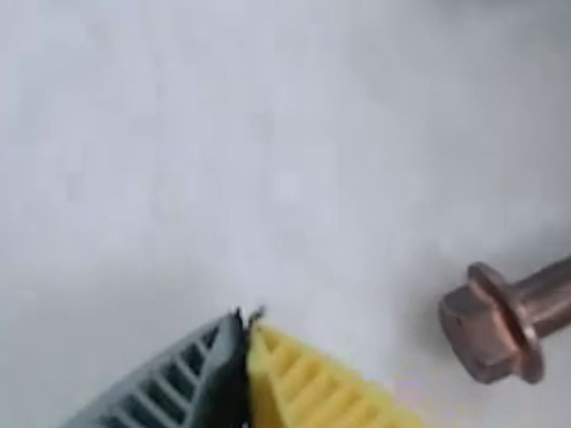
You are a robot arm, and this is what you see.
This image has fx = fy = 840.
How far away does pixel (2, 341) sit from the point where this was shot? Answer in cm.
Around 14.6 cm.
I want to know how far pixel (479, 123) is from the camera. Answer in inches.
Close to 5.9 in.
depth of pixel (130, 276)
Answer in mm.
148 mm or so.
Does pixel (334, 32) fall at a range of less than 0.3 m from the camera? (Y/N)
Y.
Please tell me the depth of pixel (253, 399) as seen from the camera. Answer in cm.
12.1 cm or so.
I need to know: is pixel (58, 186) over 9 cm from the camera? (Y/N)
Y.
